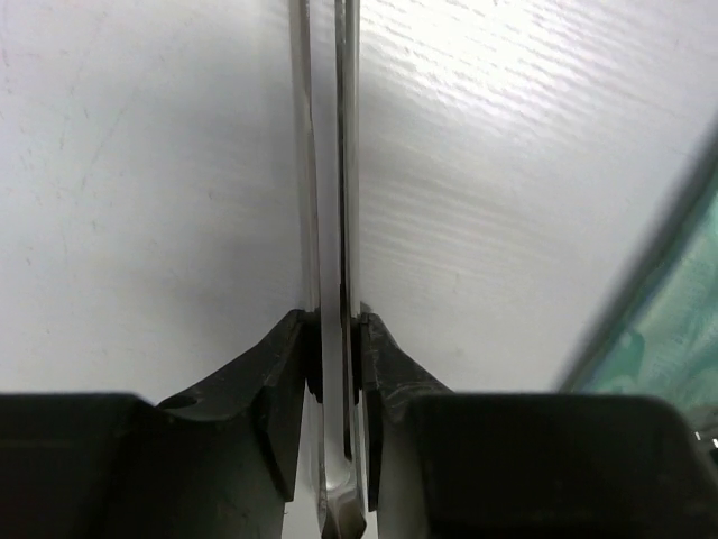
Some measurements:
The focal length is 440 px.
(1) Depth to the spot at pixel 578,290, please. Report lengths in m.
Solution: 0.147 metres
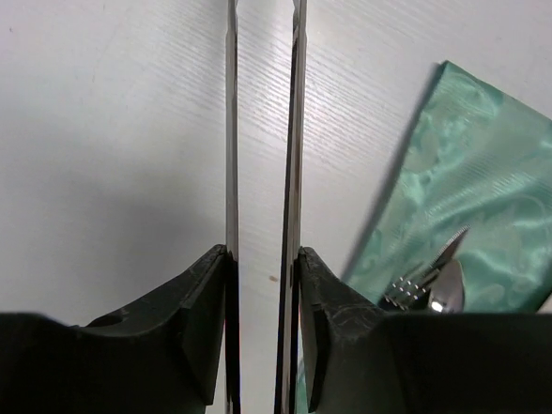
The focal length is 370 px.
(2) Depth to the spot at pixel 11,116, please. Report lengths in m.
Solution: 0.208 metres
